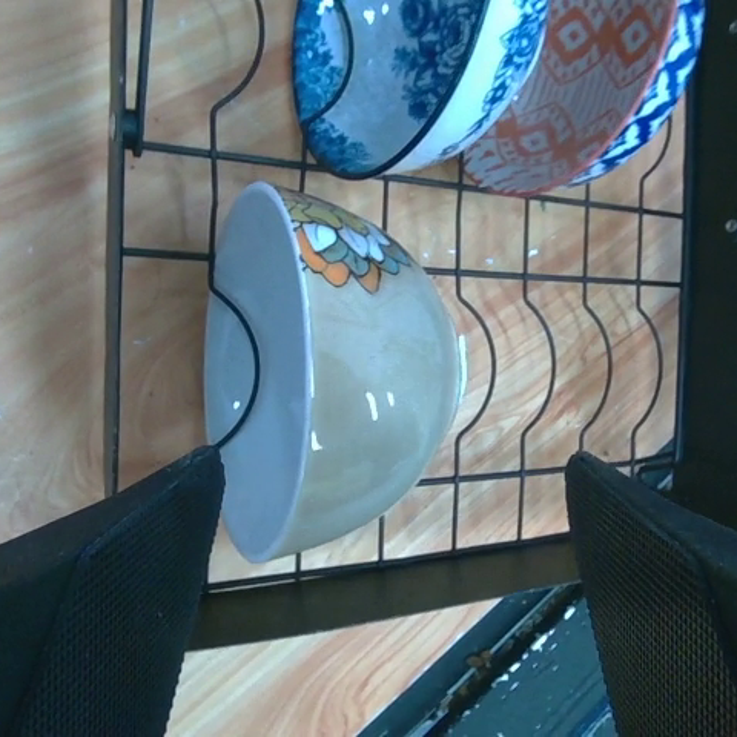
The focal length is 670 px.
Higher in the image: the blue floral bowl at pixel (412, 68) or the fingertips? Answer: The blue floral bowl at pixel (412, 68).
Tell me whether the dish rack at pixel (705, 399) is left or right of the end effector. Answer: Right.
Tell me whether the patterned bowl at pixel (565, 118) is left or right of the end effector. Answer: Right.
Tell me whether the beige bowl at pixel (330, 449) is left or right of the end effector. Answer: Left.
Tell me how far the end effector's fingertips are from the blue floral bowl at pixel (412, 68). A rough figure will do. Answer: Roughly 18 centimeters.
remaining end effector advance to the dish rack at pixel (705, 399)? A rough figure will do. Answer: Roughly 13 centimeters.
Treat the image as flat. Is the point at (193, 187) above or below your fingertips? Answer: Above.
